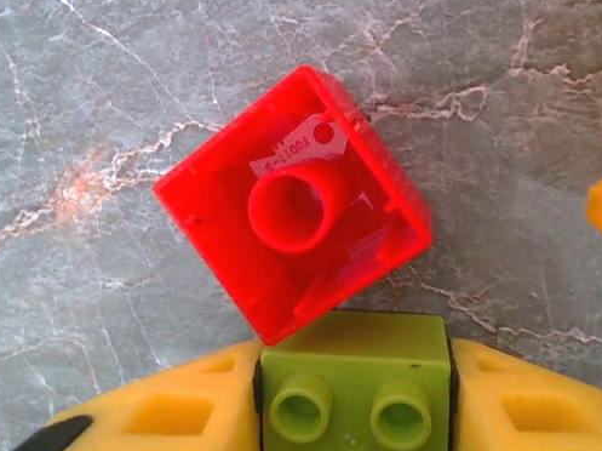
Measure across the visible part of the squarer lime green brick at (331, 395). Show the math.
True size ≈ 3.0 cm
Edges: (263, 395), (449, 395)
Size in pixels = 449 - 263 = 186 px
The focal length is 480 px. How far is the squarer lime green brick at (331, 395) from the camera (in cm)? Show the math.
Depth = focal length · true size / size in pixels = 480 · 3.0 / 186 = 7.7 cm
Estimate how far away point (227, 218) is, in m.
0.08
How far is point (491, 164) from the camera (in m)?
0.09
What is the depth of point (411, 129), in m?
0.09
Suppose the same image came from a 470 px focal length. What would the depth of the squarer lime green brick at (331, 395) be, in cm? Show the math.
Depth = focal length · true size / size in pixels = 470 · 3.0 / 186 = 7.6 cm
